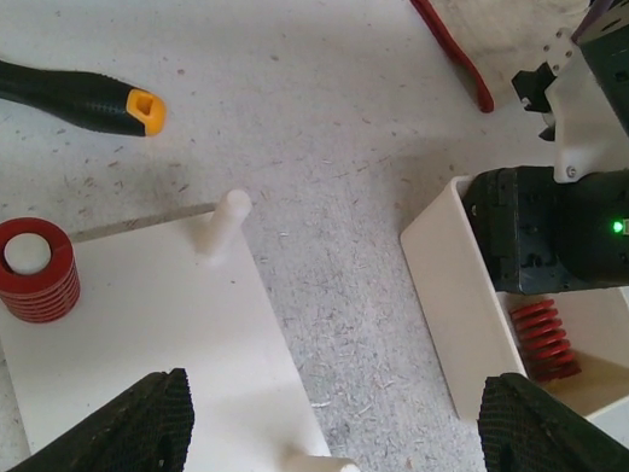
How far is the surface at 580,424 from where the picture was taken in centimeters?
6.6 centimetres
distance from camera to the surface at 414,244 in centimeters?
30.5 centimetres
Out of the surface at 273,251 and the surface at 284,405, which one is the farther away?
the surface at 273,251
What distance is the surface at 79,365 from the camera at in centimeters?
21.1 centimetres
What's the distance to the surface at 603,392 from the camera position in centimeters?
26.7 centimetres
Work out how far the surface at 580,424 is from the surface at 284,405. (in centimeters)
18.9 centimetres
